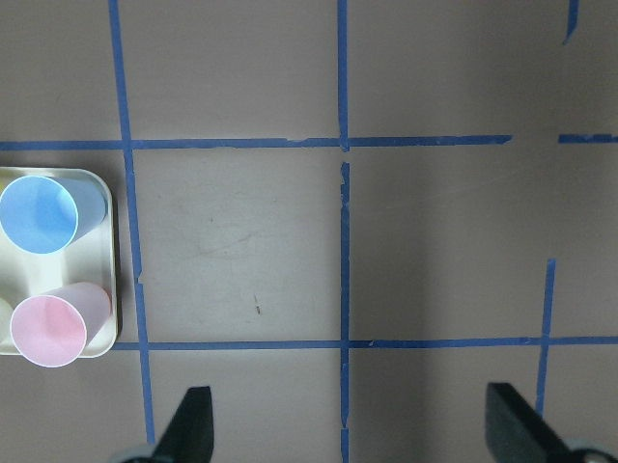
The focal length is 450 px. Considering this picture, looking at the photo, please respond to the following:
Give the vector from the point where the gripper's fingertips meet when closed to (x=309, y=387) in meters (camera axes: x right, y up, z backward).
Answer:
(-0.015, -0.132, -0.390)

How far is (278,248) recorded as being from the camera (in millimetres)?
519

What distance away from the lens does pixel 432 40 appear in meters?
0.477

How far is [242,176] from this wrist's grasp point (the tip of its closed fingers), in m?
0.375

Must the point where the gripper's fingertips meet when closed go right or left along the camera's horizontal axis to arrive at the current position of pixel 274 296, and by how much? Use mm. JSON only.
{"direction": "left", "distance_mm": 56}

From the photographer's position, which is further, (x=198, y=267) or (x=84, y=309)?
(x=198, y=267)

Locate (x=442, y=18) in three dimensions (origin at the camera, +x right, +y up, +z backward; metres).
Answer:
(0.138, 0.227, -0.473)

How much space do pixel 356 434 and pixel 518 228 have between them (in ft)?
1.048

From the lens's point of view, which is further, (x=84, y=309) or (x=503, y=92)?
(x=503, y=92)

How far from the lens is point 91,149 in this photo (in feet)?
1.633

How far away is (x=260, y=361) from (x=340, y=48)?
1.218ft

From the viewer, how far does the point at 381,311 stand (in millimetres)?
533

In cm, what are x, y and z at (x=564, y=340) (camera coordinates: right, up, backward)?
(30.5, -12.9, -54.0)

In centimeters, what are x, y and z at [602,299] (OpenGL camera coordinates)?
(34.5, -7.9, -53.1)

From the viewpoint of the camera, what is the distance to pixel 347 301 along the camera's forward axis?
53.1 cm

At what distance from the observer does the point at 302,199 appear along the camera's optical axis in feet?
1.668

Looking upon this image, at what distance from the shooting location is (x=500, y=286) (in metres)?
0.528

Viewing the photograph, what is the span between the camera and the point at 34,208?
1.510ft

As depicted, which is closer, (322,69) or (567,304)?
(322,69)

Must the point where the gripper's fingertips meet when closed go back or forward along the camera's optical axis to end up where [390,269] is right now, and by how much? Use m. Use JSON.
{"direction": "forward", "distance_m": 0.363}

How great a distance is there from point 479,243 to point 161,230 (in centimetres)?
36.7

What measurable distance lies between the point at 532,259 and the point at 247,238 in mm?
332

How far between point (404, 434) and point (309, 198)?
1.053 ft

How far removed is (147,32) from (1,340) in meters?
0.394

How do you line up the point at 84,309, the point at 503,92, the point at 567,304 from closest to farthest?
1. the point at 84,309
2. the point at 503,92
3. the point at 567,304

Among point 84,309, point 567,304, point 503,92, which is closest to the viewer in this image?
point 84,309

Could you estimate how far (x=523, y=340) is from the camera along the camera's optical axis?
54.0cm
